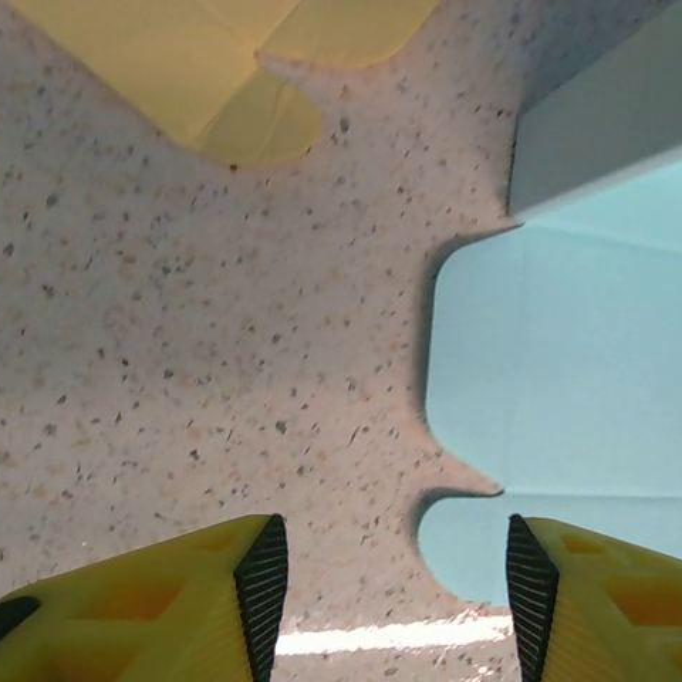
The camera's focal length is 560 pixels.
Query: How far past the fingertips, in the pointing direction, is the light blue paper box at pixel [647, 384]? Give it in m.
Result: About 0.127 metres, forward only.
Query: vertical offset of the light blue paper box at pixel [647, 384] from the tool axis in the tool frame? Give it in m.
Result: It's 0.045 metres down.
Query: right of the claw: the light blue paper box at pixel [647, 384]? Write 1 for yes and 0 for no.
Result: 1
